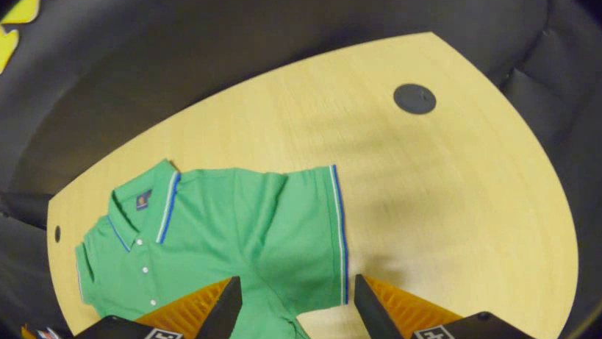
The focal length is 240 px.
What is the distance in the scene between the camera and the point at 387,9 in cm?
26.1

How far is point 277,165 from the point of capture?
0.264 meters

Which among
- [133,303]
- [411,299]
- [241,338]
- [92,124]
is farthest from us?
[92,124]

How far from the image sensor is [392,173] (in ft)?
0.745

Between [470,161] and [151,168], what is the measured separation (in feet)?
1.417

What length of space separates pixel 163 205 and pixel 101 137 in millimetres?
233

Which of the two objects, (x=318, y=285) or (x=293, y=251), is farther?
(x=293, y=251)

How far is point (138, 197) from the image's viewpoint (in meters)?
0.297

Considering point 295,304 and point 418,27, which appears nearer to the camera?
point 295,304

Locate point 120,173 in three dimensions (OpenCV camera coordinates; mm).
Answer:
(-326, 4, 338)

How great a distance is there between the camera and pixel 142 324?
59 millimetres

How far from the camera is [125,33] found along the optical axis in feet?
0.598

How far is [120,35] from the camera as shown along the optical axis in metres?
0.181

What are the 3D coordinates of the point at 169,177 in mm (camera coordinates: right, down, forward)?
(-179, 11, 288)

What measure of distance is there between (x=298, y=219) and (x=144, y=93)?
31.0cm

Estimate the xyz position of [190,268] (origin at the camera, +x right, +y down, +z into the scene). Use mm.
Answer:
(-128, 130, 230)

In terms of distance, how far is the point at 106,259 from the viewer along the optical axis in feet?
0.860

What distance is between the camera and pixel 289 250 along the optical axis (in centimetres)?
21.9

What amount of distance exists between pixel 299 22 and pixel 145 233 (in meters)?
0.390

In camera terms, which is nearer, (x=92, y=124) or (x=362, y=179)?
(x=362, y=179)

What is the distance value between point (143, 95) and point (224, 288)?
339 mm

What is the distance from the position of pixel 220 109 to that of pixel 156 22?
0.181 metres

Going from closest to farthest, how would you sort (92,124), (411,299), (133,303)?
1. (411,299)
2. (133,303)
3. (92,124)
